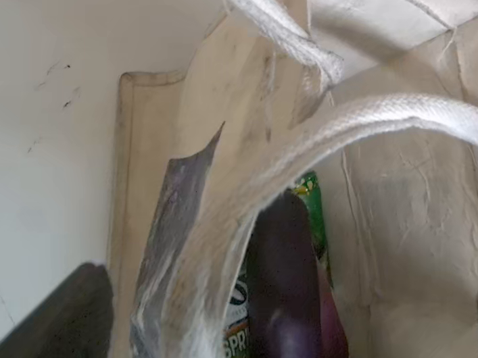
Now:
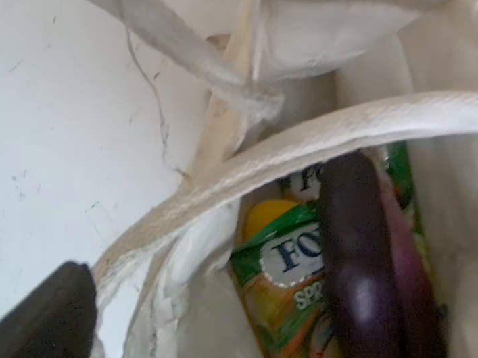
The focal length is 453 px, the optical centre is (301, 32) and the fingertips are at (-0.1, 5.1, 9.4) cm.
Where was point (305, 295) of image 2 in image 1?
[230, 345]
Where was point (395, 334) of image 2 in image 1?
out of view
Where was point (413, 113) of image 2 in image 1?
[446, 109]
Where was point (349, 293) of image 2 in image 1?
[279, 338]
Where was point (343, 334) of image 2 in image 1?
out of view
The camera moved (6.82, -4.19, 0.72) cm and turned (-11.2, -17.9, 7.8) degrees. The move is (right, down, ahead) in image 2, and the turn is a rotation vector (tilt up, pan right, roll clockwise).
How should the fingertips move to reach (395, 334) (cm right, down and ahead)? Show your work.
Match in image 1: out of view, so can't triangulate
Depth by eye ~ 30.3 cm
Right of the camera ~ 6.4 cm
Down from the camera ~ 18.9 cm
Offset = (right, down, depth) - fingertips = (6.4, 18.9, 30.3) - (-0.1, 5.1, 9.4) = (6.5, 13.8, 20.9) cm
Between the fingers? no
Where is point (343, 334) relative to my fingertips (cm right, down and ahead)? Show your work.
Match in image 1: out of view, so can't triangulate
Depth by eye ~ 30.4 cm
Right of the camera ~ 2.9 cm
Down from the camera ~ 19.0 cm
Offset = (right, down, depth) - fingertips = (2.9, 19.0, 30.4) - (-0.1, 5.1, 9.4) = (3.0, 13.9, 21.0) cm
Between the fingers? no
